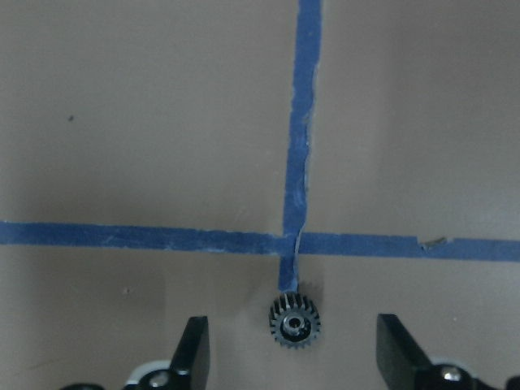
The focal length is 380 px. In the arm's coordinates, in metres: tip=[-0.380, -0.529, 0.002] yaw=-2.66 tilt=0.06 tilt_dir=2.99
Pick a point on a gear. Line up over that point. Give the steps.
Gear: at (295, 324)
Spot straight below the gripper: (290, 327)
Gap right in the picture: about 0.002 m
Gap up in the picture: about 0.000 m
Picture right, in the arm's axes = (cos(yaw), sin(yaw)) = (cos(-2.66), sin(-2.66)) = (-0.886, -0.463)
Picture up, in the arm's axes = (-sin(yaw), cos(yaw)) = (0.463, -0.886)
Move = gap right * picture right + gap up * picture up = 0.002 * (-0.886, -0.463) + 0.000 * (0.463, -0.886) = (-0.002, -0.001) m
Target = tip + move = (-0.380, -0.529) + (-0.002, -0.001) = (-0.382, -0.530) m
Distance to move = sqrt((-0.002)^2 + (-0.001)^2) = 0.002 m
Lined up to begin with (within 0.02 m)? 0.002 < 0.02, so yes
